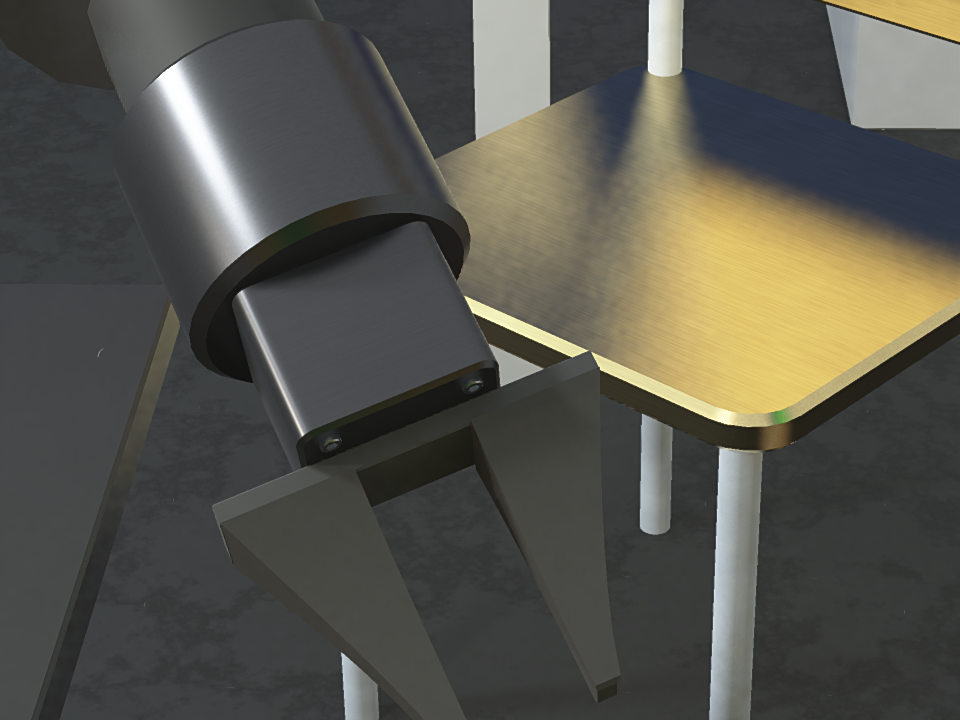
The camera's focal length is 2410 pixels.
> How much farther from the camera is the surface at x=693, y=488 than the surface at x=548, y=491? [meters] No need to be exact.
Just about 1.8 metres.
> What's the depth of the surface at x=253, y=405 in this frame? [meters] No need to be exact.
Close to 2.4 metres.
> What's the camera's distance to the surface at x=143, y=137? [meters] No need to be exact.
Maybe 0.6 metres.
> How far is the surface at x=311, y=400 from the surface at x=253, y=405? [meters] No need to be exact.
Straight line: 1.9 metres.
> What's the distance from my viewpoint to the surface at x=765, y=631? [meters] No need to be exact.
The camera is 2.1 metres from the surface at x=765, y=631.
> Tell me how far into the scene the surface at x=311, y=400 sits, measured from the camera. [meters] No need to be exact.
0.5 metres.
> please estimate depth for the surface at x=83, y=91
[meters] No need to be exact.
It's roughly 3.1 metres from the lens.
